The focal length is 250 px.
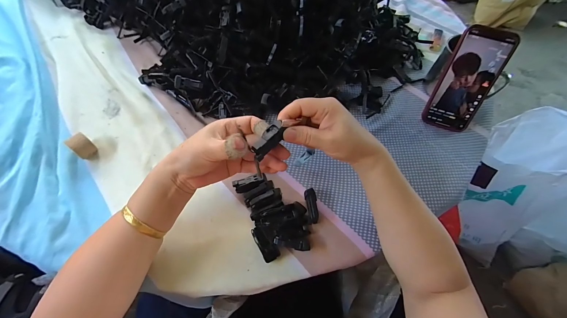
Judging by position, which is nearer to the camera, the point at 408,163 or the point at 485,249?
the point at 408,163

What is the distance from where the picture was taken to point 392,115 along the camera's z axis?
1.513ft

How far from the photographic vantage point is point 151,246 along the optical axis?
27.8 centimetres

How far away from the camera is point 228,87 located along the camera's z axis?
421mm

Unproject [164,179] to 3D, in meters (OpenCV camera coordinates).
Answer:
(-0.129, 0.023, 0.271)

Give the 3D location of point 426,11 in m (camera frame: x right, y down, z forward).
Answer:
(0.391, -0.402, 0.684)

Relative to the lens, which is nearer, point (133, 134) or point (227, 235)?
point (227, 235)

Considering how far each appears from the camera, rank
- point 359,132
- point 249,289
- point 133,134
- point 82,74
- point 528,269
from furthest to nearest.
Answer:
point 528,269, point 82,74, point 133,134, point 249,289, point 359,132

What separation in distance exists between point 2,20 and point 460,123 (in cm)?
95.8

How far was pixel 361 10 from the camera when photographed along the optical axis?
1.482ft

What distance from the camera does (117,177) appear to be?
1.201 ft

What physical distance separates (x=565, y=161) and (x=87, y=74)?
123.2cm

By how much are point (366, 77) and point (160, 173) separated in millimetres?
393

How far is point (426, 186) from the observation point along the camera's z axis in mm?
390

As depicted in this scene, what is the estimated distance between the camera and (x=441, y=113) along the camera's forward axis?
0.441 meters

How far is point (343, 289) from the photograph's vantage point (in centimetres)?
68.4

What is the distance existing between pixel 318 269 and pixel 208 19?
1.542 ft

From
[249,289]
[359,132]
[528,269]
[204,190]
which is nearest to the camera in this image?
[359,132]

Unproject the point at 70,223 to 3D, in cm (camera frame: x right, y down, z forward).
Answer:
(-27.9, 8.5, 32.8)

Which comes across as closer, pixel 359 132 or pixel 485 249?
pixel 359 132

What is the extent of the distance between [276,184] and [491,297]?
4.022 feet

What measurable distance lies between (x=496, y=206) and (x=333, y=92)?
0.834 m

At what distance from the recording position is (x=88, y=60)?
48.5 cm
